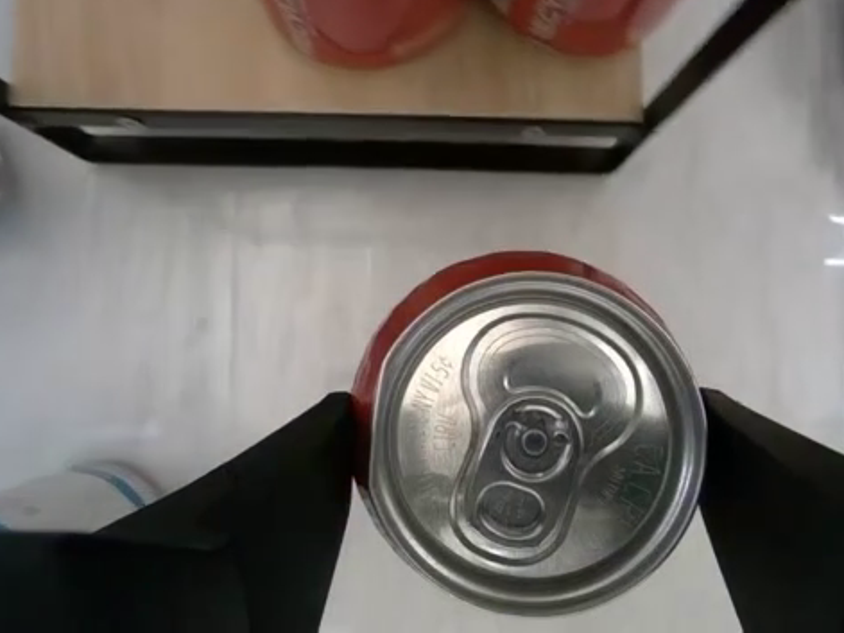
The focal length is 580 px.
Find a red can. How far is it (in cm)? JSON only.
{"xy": [355, 26], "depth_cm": 15.7}
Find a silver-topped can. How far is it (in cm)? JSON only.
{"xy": [531, 411], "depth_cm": 9.0}
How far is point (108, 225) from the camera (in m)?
0.225
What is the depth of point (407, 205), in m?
0.230
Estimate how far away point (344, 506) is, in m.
0.093
